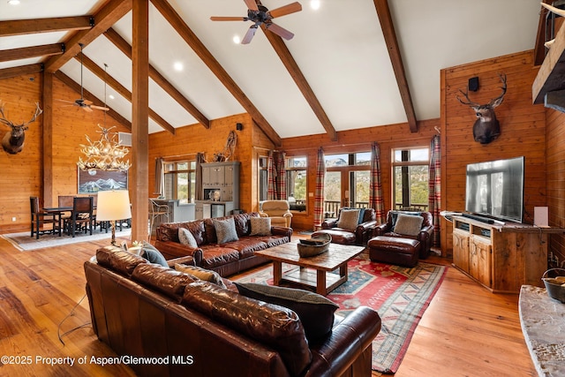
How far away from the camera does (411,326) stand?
2.64 m

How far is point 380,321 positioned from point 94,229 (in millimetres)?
8631

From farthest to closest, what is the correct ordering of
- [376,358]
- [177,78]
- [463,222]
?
1. [177,78]
2. [463,222]
3. [376,358]

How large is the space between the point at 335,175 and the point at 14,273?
689cm

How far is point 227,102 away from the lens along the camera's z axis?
7.70 meters

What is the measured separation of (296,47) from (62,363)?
5.64m

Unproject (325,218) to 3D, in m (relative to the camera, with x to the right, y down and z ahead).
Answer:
(1.25, 0.88, 7.86)

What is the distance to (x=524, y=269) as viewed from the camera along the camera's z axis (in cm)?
335

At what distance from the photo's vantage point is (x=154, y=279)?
1.68 m

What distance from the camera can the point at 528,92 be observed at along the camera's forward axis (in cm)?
420

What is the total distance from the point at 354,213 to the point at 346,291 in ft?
8.61

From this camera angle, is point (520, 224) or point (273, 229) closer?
point (520, 224)

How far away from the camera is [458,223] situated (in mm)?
4508

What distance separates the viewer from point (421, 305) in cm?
307

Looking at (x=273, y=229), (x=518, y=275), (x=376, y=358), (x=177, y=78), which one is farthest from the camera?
(x=177, y=78)

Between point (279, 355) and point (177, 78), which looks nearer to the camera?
point (279, 355)

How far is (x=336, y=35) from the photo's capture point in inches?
191

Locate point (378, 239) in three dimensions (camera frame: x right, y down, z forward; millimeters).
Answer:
(1685, 901, 4742)

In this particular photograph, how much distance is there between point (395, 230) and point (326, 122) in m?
3.20

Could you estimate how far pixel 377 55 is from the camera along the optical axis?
498cm

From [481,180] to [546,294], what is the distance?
2325 mm

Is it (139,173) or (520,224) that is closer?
(520,224)

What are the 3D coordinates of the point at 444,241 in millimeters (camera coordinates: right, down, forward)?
(3070, 1004, 5109)
